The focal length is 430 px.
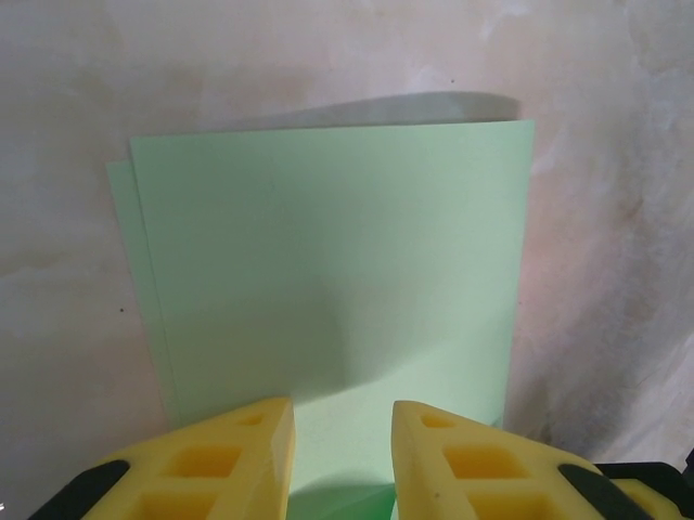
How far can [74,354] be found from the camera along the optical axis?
6.9 cm

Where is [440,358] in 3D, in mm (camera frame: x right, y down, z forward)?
(28, 26, 117)

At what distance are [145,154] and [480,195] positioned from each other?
0.260 feet

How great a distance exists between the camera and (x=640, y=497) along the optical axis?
12.6 centimetres

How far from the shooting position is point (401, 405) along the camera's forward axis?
86 millimetres

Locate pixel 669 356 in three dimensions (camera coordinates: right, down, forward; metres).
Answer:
(0.165, 0.047, 0.212)

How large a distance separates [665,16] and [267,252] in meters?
0.15

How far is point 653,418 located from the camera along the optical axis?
0.22 metres

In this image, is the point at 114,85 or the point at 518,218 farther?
the point at 518,218

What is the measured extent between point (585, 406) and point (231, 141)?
17.6 cm

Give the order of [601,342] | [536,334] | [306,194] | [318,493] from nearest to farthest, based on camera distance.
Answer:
[306,194] → [318,493] → [536,334] → [601,342]

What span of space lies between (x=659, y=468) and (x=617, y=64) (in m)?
0.13

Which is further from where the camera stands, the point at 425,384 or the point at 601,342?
the point at 601,342

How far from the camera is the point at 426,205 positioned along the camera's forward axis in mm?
100

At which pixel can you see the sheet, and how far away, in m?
(325, 271), 0.090 m

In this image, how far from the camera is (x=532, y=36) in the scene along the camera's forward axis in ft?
0.35

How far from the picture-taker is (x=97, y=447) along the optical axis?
0.242ft

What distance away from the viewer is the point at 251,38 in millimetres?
71
